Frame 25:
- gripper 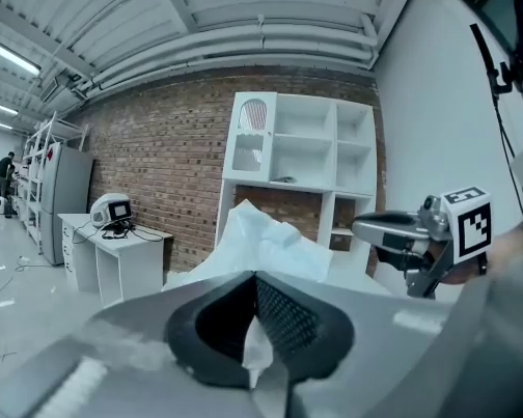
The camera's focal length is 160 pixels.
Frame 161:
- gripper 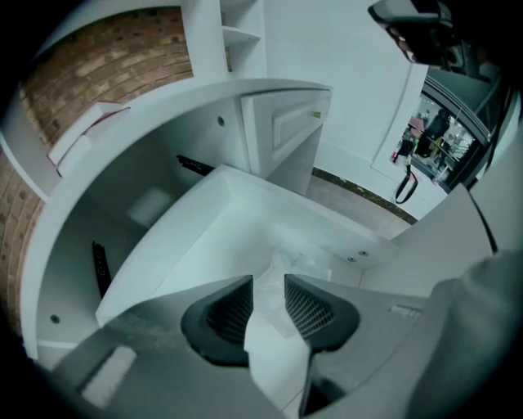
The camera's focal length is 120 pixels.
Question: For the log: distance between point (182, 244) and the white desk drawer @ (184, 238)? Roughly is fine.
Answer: 11 mm

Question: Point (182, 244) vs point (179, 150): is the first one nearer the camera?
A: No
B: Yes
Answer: B

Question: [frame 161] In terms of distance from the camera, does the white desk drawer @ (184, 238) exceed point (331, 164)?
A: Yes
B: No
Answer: B

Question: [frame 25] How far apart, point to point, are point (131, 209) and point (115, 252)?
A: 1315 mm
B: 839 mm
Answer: B

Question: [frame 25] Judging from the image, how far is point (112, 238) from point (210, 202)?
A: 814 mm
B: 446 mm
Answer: A

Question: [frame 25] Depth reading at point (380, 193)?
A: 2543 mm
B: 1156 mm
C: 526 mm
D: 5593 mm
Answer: B

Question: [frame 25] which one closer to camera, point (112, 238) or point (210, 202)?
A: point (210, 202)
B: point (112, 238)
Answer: B

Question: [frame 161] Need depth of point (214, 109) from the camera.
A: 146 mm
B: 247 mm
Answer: A

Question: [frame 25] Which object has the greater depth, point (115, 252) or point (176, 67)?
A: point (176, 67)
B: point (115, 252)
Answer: A

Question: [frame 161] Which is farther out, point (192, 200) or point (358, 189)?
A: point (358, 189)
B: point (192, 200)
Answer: A

